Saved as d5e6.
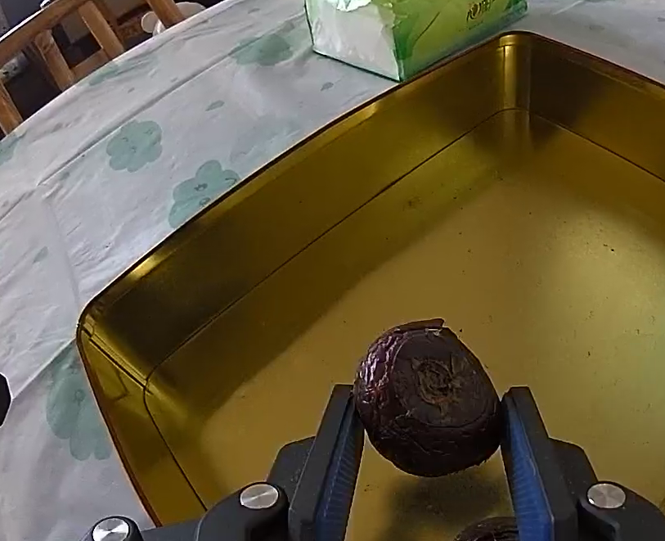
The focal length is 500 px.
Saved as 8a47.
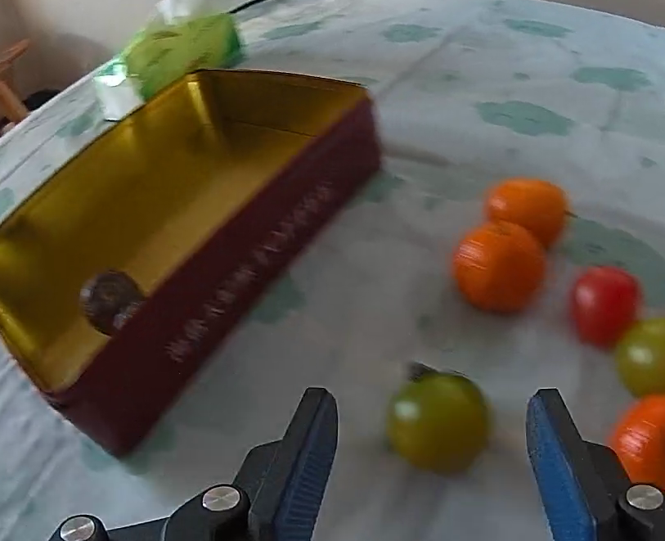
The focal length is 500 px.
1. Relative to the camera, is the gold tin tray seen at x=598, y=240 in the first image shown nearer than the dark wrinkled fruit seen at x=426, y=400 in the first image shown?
nope
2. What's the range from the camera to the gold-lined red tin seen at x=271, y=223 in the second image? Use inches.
~9.5 inches
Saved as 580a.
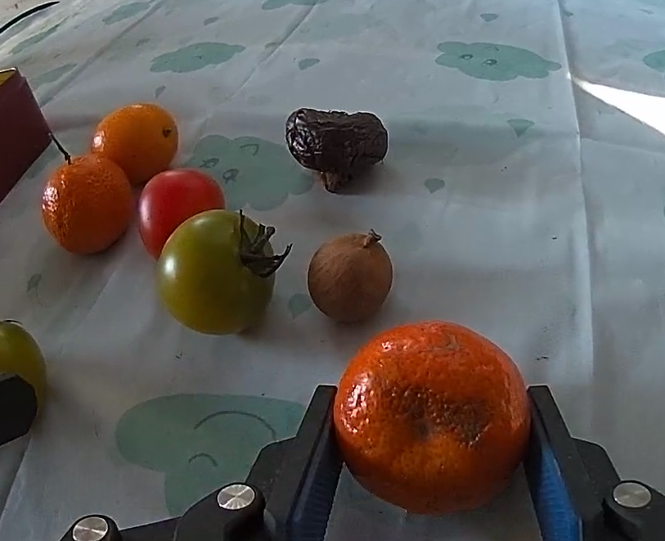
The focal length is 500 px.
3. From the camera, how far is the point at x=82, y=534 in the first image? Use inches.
~6.4 inches
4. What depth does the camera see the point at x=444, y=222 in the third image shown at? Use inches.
~6.6 inches
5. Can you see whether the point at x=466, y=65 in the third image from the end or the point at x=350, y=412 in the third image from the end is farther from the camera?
the point at x=466, y=65 in the third image from the end
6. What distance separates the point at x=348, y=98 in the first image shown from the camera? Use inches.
~11.4 inches
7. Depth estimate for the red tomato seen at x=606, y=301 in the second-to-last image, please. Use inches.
~6.9 inches
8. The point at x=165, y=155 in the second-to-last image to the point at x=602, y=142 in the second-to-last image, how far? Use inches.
~12.6 inches
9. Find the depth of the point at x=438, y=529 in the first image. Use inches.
~5.4 inches
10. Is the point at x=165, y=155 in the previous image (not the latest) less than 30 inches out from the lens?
yep
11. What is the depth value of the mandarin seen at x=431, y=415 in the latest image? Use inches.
~3.7 inches
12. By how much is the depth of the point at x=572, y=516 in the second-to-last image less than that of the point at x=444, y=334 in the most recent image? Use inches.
1.4 inches
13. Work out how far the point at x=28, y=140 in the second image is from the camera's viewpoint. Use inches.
~20.1 inches
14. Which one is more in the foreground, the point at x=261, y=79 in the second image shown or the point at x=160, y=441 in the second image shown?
the point at x=160, y=441 in the second image shown
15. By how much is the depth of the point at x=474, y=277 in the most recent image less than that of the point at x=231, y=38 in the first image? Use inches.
9.8 inches
